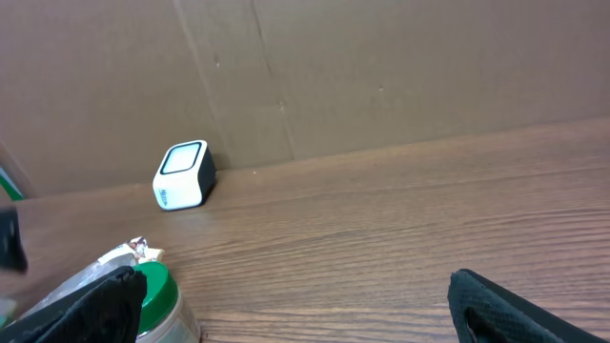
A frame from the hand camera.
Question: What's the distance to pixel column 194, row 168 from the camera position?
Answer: Approx. 56.0 centimetres

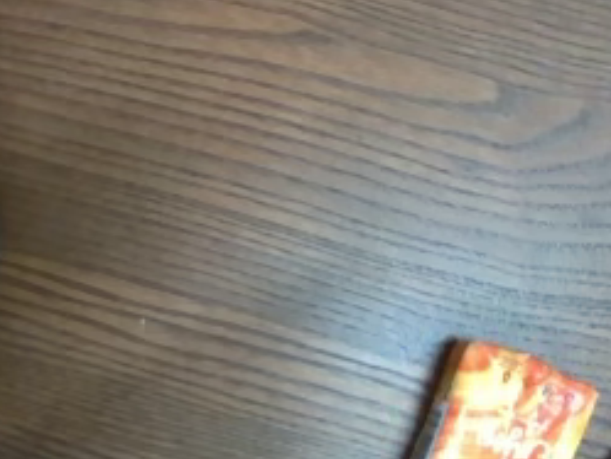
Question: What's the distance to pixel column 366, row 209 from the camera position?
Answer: Approx. 34.0 centimetres

